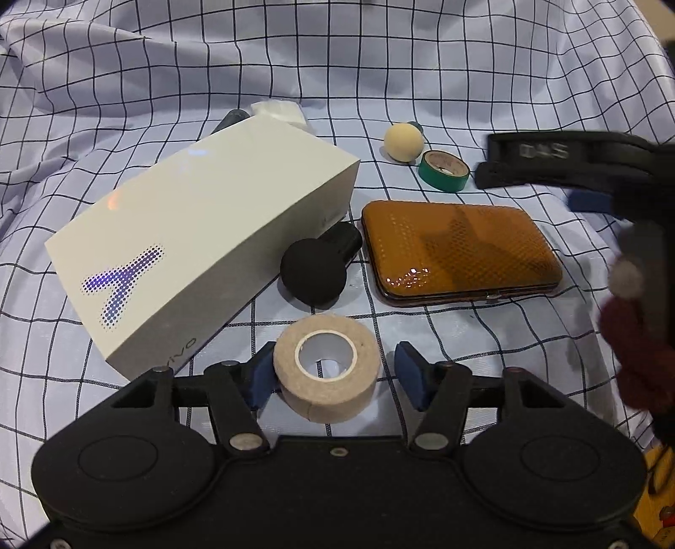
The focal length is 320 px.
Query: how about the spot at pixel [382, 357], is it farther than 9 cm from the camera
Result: yes
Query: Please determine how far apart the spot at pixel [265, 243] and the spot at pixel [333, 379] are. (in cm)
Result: Estimated: 7.4 cm.
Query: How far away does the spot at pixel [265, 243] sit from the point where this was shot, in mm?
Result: 155 mm or so.
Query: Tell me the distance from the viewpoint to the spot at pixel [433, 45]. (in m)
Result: It's about 0.292 m away.
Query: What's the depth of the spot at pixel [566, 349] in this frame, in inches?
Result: Roughly 6.6 in.
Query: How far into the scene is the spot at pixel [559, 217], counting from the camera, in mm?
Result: That's 263 mm.
